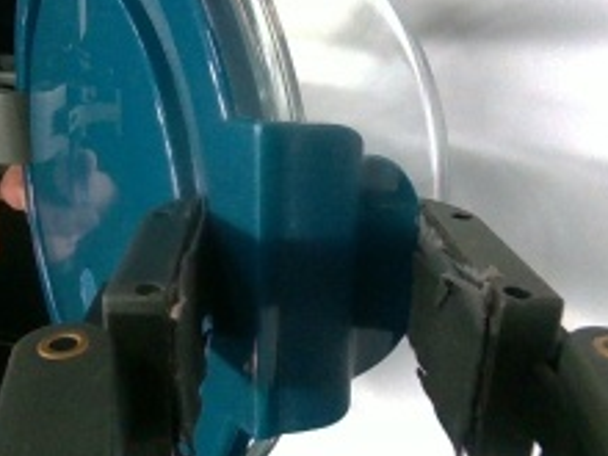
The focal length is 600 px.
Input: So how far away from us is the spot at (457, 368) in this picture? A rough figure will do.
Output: Around 8 centimeters
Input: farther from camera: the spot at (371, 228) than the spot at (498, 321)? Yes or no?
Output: Yes
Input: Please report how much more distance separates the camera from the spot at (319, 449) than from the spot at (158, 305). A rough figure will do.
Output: Around 15 centimeters
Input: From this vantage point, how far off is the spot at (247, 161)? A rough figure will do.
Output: Around 8 centimeters
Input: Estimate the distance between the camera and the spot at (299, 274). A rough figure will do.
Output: Around 8 centimeters
